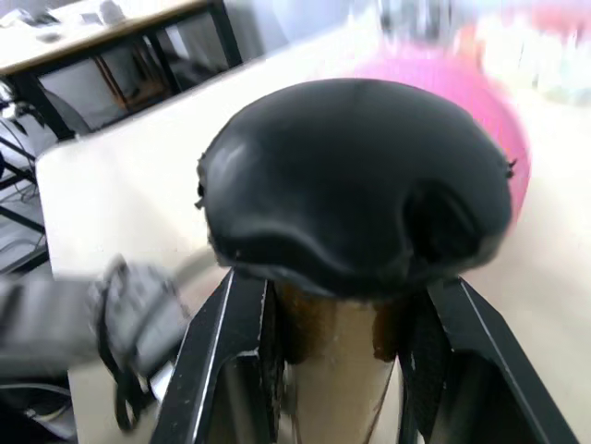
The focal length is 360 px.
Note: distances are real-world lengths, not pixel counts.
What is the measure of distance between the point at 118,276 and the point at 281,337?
0.677 feet

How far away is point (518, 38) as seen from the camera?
1.508 ft

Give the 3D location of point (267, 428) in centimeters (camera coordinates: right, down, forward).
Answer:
(-0.5, 3.8, 6.5)

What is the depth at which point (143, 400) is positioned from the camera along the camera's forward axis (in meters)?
0.216

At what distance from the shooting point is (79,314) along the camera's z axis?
9.24 inches

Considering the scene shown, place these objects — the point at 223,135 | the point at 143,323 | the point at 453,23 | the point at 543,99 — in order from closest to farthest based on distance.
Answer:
the point at 223,135, the point at 143,323, the point at 543,99, the point at 453,23

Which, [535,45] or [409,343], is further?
[535,45]

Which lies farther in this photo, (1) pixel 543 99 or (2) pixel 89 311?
(1) pixel 543 99

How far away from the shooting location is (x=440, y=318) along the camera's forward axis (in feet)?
0.202

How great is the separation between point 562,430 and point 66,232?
1.798 ft

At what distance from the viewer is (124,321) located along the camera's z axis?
0.227 m

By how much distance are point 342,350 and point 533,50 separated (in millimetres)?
539

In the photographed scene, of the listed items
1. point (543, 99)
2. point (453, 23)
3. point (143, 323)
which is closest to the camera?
point (143, 323)

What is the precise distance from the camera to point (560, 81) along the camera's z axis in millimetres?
429

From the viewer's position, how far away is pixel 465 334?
0.197ft

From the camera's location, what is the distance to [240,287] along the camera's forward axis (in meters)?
0.068

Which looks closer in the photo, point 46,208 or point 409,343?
point 409,343

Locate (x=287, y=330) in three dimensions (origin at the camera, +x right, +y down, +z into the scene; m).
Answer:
(-0.001, 0.022, 0.071)

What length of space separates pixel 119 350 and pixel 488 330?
0.729ft

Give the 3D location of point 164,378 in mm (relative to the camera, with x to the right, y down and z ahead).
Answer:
(-77, 94, 212)

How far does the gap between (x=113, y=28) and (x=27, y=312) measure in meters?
1.348

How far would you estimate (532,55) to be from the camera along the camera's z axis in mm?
447

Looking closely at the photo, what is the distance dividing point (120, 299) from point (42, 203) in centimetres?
42.9
